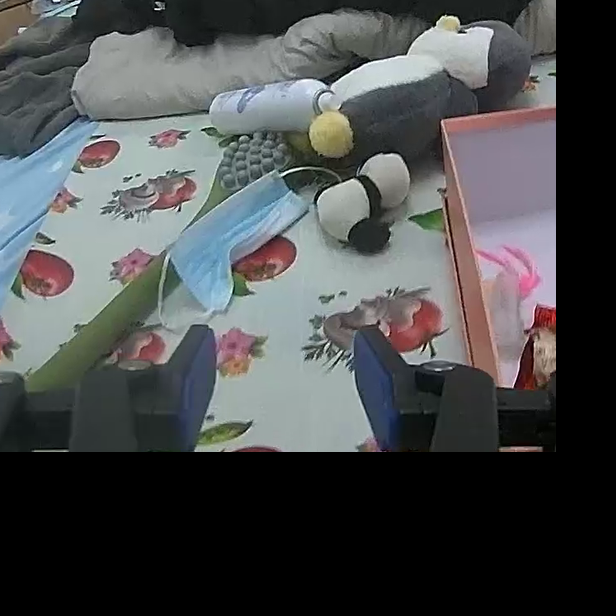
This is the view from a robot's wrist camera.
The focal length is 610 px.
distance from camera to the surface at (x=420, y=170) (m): 0.682
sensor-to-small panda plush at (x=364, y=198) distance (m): 0.596
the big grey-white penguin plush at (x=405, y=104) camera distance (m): 0.624
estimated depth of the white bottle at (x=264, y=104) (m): 0.701
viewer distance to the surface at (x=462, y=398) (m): 0.087
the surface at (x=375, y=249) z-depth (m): 0.600
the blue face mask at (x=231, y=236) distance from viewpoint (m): 0.622
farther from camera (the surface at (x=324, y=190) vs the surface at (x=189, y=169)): surface at (x=189, y=169)
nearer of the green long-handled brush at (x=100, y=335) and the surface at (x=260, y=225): green long-handled brush at (x=100, y=335)
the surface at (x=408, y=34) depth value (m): 0.820
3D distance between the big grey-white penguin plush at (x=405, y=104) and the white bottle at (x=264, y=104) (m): 0.168
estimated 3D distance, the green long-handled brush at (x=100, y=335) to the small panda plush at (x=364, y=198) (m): 0.286
